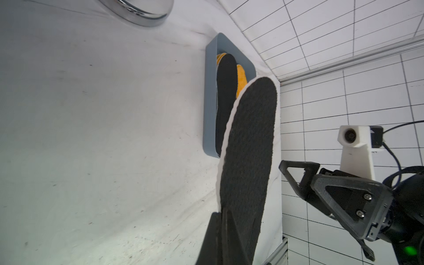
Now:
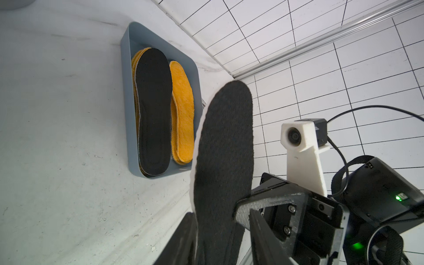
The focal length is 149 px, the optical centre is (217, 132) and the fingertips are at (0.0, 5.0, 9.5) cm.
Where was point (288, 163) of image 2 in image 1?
[343, 158]
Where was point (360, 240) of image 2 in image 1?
[414, 244]
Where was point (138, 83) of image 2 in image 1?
[217, 82]
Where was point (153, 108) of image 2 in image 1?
[224, 103]
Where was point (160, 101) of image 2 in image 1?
[229, 98]
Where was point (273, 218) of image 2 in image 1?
[344, 202]
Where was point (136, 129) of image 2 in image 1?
[215, 118]
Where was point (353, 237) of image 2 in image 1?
[406, 241]
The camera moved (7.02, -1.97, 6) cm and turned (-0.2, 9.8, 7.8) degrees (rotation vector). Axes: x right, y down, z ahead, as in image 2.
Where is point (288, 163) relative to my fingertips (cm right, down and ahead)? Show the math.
Same point in image 1: (343, 158)
Lens distortion: small
With the camera's turn undone = (343, 158) rotated by (0.2, -9.8, -7.8) degrees = (306, 141)
Parallax in y = 141 - 163 = -22 px
Pixels from centre = 141 - 132 = 9 px
Depth = (focal length * move down - pixels from centre * move ahead) / parallax = (149 * (-1.97) - 9 * 6) / (-22) = (-293.53 - 54) / (-22) = -347.53 / (-22) = 15.8 cm
Right of the camera ~ 7.5 cm
Down from the camera ~ 3.0 cm
From the fingertips = (right, down, depth) - fingertips = (7.5, 3.0, 15.8) - (0.0, 5.0, 9.5) = (7.5, -2.0, 6.3) cm
Would closing now pinch that exact spot? no
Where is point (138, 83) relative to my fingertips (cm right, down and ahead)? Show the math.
Same point in image 1: (217, 82)
Lens distortion: small
With the camera's turn undone = (217, 82) rotated by (0.2, -9.8, -7.8) degrees = (184, 83)
Parallax in x = 184 - 138 = 46 px
Pixels from centre = 184 - 217 = -33 px
Depth = (focal length * move right - pixels from centre * move ahead) / parallax = (149 * 7.02 - (-33) * 6) / 46 = (1045.98 - (-198)) / 46 = 1243.98 / 46 = 27.0 cm
Right of the camera ~ -14.4 cm
Down from the camera ~ -8.4 cm
From the fingertips = (right, down, depth) - fingertips = (-14.4, -8.4, 27.0) - (0.0, 5.0, 9.5) = (-14.4, -13.4, 17.5) cm
Would closing now pinch that exact spot? no
